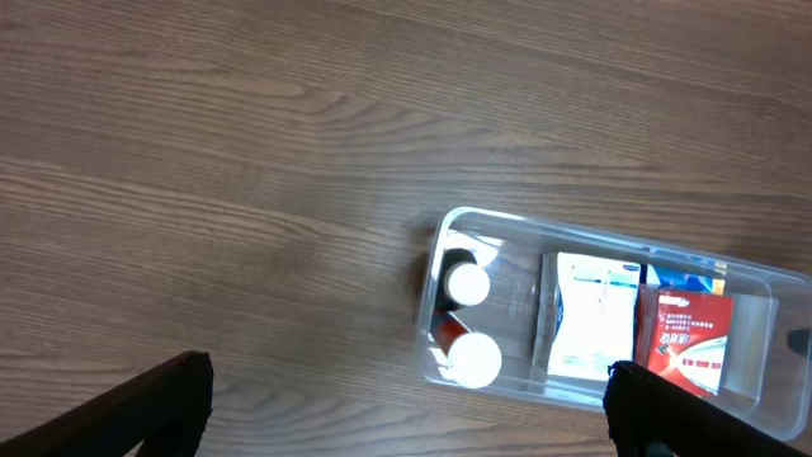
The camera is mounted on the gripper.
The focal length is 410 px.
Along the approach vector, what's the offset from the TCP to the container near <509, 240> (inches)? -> It's 11.4 inches.
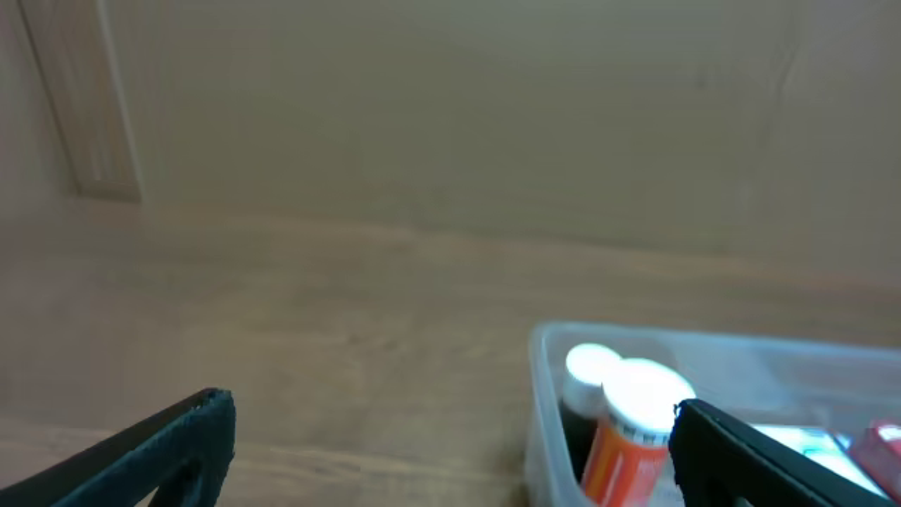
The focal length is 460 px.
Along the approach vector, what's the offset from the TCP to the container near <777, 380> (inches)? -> It's 6.0 inches.
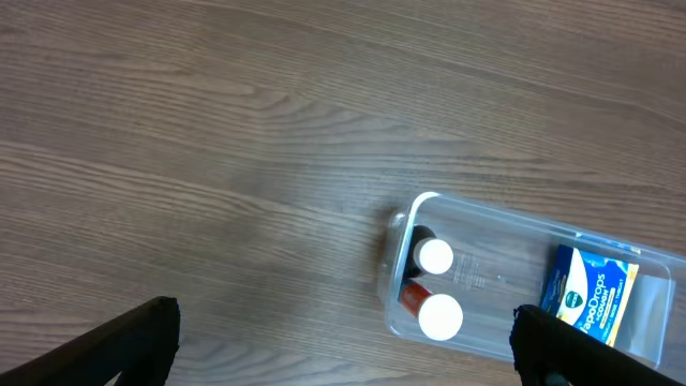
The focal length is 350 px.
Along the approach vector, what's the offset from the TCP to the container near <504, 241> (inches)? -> It's 11.2 inches.
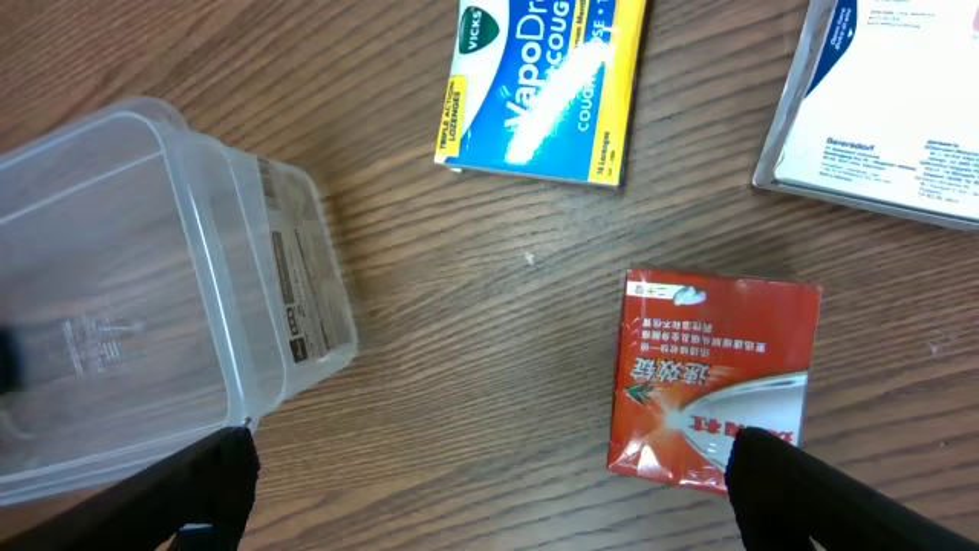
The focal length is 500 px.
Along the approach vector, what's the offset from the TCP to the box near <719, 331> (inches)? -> It's 3.8 inches.
